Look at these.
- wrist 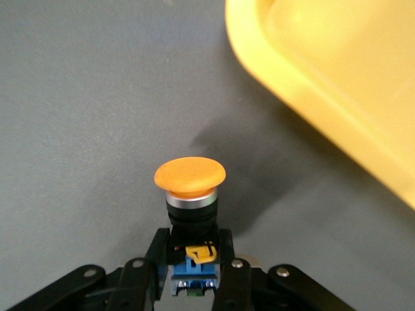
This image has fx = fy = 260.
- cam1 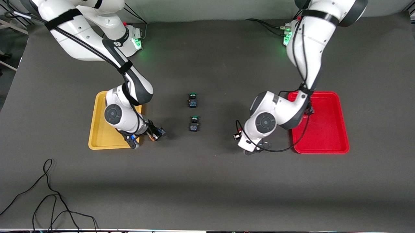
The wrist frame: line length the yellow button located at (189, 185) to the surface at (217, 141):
0.053 metres
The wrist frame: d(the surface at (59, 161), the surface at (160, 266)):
0.111 metres
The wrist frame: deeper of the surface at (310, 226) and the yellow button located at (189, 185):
the surface at (310, 226)
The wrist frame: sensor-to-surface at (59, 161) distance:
0.185 metres
